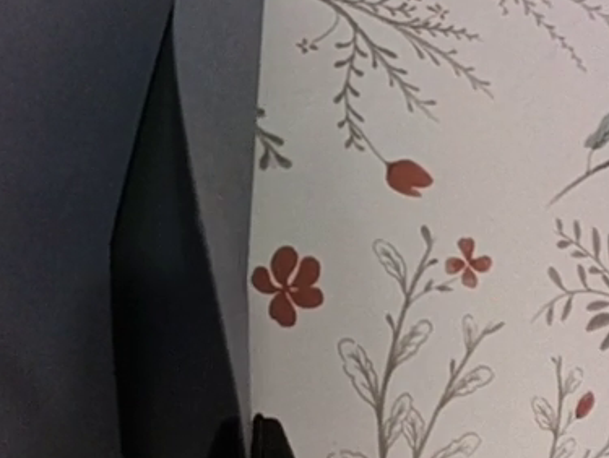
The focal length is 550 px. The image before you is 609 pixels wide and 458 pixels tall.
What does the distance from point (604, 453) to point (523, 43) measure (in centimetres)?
12.2

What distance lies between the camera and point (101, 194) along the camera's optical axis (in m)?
0.119

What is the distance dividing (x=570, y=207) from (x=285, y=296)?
83mm

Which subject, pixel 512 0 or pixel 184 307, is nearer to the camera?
pixel 184 307

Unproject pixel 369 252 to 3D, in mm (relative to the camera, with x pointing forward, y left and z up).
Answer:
(131, -15, -6)

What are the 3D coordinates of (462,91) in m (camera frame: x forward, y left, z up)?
(0.141, -0.043, 0.036)

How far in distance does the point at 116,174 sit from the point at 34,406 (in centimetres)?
5.7

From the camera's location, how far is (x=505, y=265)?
13.7 cm

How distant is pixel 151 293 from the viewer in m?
0.117

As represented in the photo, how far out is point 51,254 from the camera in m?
0.115

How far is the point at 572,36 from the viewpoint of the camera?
0.500ft

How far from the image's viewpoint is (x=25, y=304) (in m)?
0.112

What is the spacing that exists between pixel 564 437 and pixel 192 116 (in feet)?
0.423

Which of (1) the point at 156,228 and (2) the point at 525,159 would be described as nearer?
(1) the point at 156,228

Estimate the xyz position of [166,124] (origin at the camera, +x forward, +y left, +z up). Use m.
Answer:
(0.121, 0.031, 0.024)

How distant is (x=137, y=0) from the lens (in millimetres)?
126

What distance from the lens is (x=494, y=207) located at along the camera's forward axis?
0.139 metres

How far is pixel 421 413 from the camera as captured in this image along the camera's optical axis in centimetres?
12.8

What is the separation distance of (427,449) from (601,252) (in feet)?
0.239
